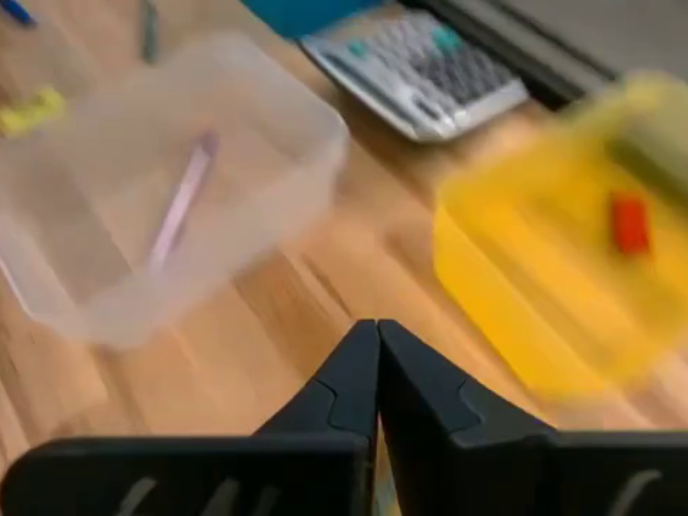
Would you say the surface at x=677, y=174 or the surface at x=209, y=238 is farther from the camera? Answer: the surface at x=677, y=174
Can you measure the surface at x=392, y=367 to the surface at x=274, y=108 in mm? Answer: ~268 mm
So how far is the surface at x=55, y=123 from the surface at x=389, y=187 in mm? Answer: ~209 mm
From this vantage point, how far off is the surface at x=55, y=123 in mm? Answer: ~263 mm
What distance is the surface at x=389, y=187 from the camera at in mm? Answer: ~325 mm
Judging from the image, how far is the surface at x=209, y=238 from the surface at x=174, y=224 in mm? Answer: ~76 mm
